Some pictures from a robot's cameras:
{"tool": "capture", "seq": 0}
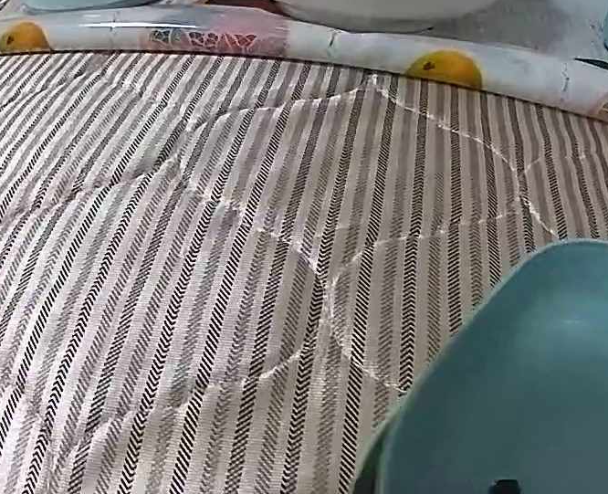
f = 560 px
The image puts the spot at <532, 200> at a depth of 232mm.
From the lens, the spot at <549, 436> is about 131mm away.
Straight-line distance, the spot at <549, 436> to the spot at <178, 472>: 104mm.
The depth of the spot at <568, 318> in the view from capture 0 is 149mm.
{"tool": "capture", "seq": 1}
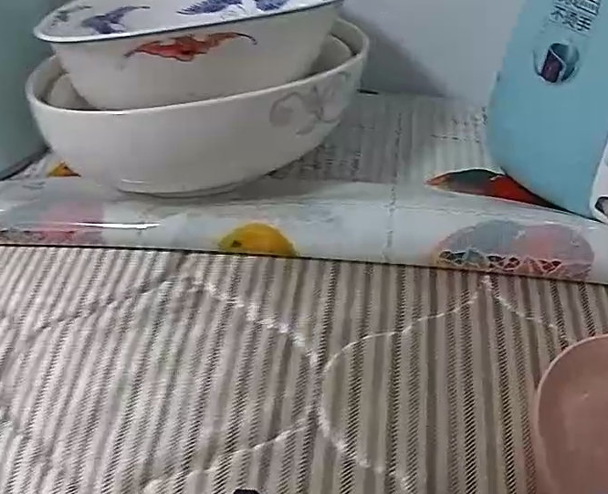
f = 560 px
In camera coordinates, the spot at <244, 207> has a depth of 279mm.
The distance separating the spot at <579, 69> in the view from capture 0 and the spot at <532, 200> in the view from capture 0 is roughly 98mm.
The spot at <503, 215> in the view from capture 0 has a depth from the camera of 223mm.
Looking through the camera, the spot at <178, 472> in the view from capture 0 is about 149mm away.
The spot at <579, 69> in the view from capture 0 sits 270mm from the camera.
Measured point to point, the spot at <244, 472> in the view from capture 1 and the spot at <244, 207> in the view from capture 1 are 129mm apart.
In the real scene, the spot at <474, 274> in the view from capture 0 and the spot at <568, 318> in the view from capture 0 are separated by 54mm, point to point.
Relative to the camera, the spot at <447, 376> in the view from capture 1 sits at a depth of 229mm.
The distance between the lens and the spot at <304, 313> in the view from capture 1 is 257mm.
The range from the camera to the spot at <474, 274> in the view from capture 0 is 200mm.
